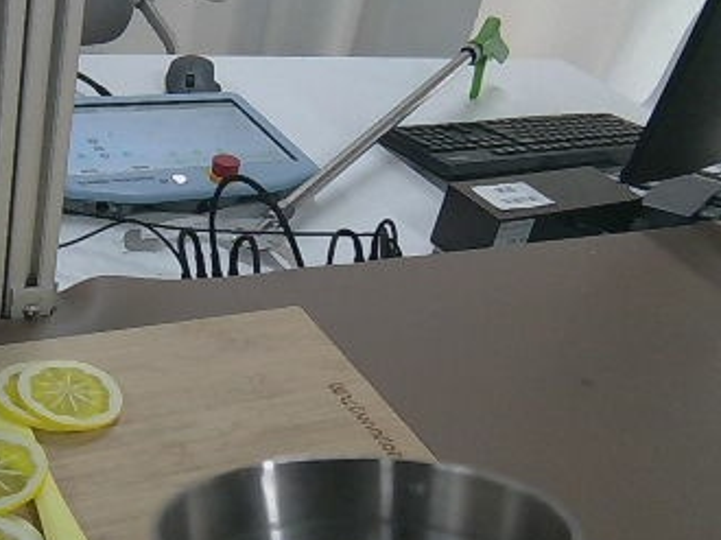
From where the picture was taken, the surface at column 678, row 158 is about 103.0 cm away.
The surface at column 86, row 134 is at a depth of 105.6 cm.
Measured from the camera, the surface at column 191, row 210 is 101.3 cm away.
Measured from the camera, the surface at column 324, row 364 is 63.6 cm away.
Looking through the camera, the surface at column 448, row 455 is about 61.5 cm away.
The 3D distance between the surface at column 678, row 158 and the surface at column 86, row 134 comes to 59.7 cm.
